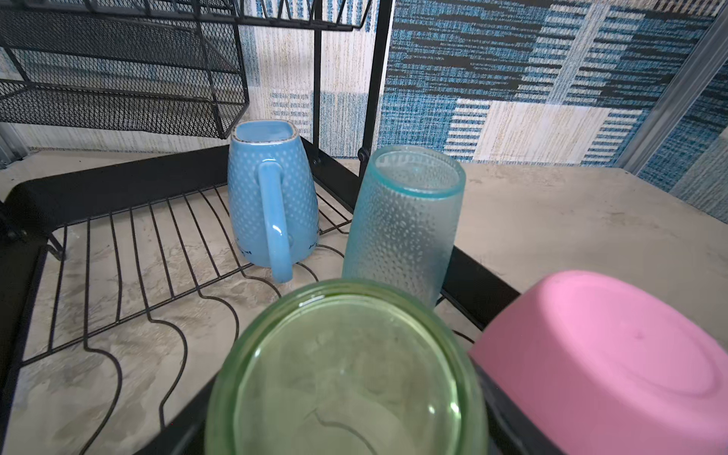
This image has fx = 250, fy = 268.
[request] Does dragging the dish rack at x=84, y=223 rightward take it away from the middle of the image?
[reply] no
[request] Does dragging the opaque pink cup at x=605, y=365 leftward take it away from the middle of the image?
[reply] no
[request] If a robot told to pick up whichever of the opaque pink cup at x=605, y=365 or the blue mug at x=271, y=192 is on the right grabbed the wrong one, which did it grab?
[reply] the blue mug
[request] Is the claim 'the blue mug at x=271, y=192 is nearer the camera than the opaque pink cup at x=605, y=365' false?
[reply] yes
